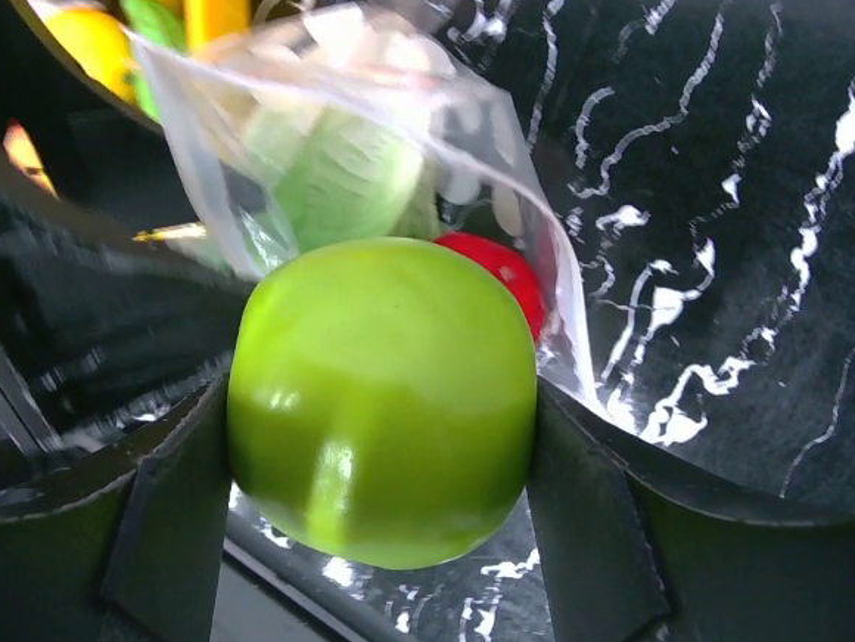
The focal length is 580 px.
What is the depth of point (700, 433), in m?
0.285
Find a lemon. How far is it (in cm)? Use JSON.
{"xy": [90, 33], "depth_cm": 37.2}
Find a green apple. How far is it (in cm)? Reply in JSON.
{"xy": [381, 402], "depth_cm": 11.0}
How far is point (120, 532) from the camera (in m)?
0.078
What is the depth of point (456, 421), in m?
0.112
